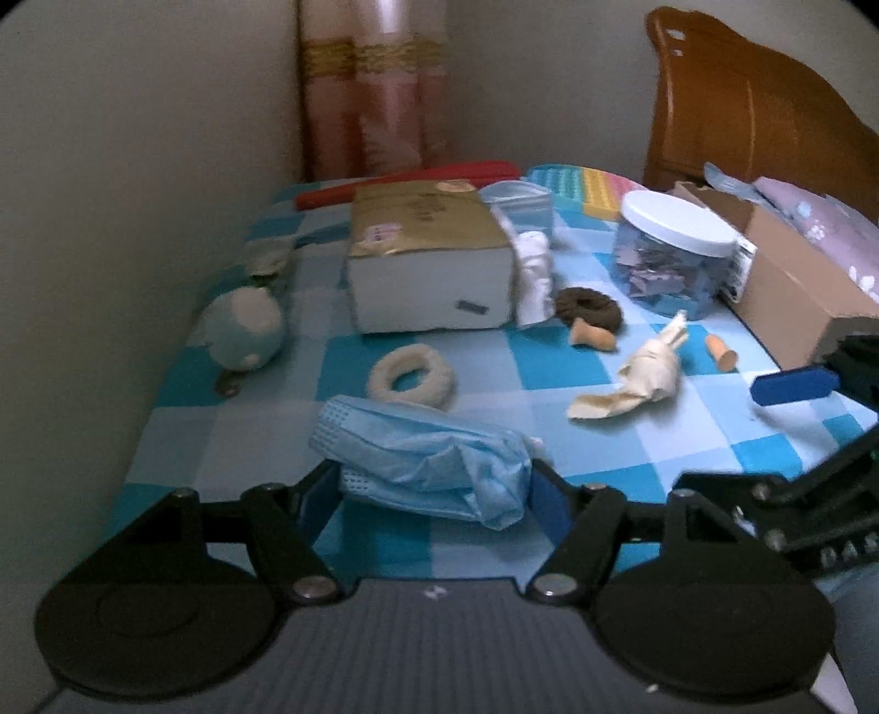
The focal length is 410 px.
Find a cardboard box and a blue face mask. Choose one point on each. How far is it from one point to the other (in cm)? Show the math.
Cardboard box: pixel (432, 261), depth: about 22.3 cm
Blue face mask: pixel (407, 457), depth: about 14.1 cm
Offset across the image: about 9.1 cm
Depth offset = 22.3 - 14.1 = 8.2 cm
Total distance = sqrt(offset across the image^2 + depth offset^2) = sqrt(9.1^2 + 8.2^2) = 12.2 cm
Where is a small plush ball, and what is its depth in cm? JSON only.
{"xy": [245, 330], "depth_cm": 20.2}
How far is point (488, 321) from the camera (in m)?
0.26
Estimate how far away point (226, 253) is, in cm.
33.3
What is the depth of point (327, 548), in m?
0.15
